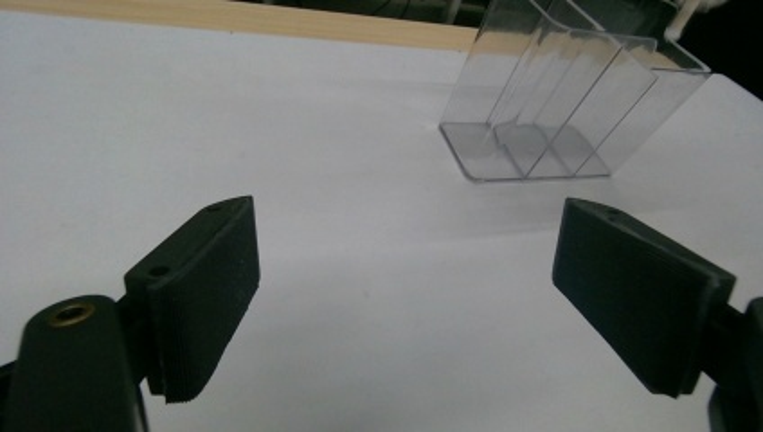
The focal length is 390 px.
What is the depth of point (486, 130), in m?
0.24
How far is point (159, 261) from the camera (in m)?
0.07
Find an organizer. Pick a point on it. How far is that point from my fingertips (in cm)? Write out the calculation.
Where the fingertips would meet: pixel (416, 223), depth ≈ 11.2 cm
Organizer: pixel (576, 80), depth ≈ 20.0 cm
Ahead = object depth - fingertip depth = 20.0 - 11.2 = 8.8 cm
Right of the fingertips ≈ 9.1 cm
Down from the fingertips ≈ -7.2 cm
Distance = sqrt(ahead^2 + right^2 + down^2) = sqrt(8.8^2 + 9.1^2 + (-7.2)^2) = 14.6 cm
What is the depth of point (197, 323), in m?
0.07
